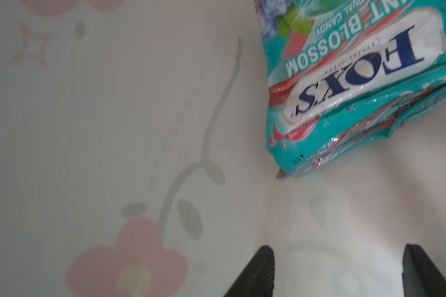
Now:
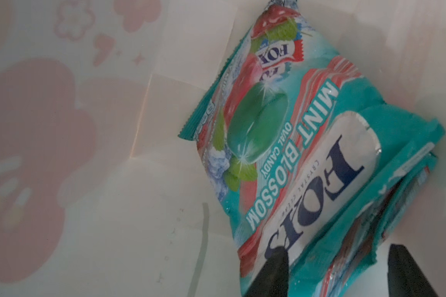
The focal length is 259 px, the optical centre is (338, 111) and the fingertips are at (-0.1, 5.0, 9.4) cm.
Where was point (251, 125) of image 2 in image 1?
out of view
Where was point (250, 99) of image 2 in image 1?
out of view
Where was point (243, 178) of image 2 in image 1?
[295, 29]
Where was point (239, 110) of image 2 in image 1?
out of view
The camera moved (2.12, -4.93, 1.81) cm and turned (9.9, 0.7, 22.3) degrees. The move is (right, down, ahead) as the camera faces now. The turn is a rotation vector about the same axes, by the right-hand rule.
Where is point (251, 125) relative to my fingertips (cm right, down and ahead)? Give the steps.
Same point in image 1: out of view, so can't triangulate
Depth by eye ≈ 15.3 cm
Right of the camera = (x - centre x) · depth / focal length = (251 - 338) · 15.3 / 259 = -5.1 cm
Down from the camera = (y - centre y) · depth / focal length = (125 - 111) · 15.3 / 259 = 0.8 cm
Offset = (right, down, depth) - fingertips = (-5.1, 0.8, 15.3) - (-0.1, 5.0, 9.4) = (-5.0, -4.2, 5.9) cm
Would the fingertips close on that exact spot? no
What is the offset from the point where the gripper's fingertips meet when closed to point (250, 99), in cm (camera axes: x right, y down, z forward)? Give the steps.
Same point in image 1: out of view, so can't triangulate
Depth by eye ≈ 15.7 cm
Right of the camera = (x - centre x) · depth / focal length = (250 - 338) · 15.7 / 259 = -5.3 cm
Down from the camera = (y - centre y) · depth / focal length = (99 - 111) · 15.7 / 259 = -0.7 cm
Offset = (right, down, depth) - fingertips = (-5.3, -0.7, 15.7) - (-0.1, 5.0, 9.4) = (-5.2, -5.7, 6.3) cm
Would the fingertips close on that exact spot? no
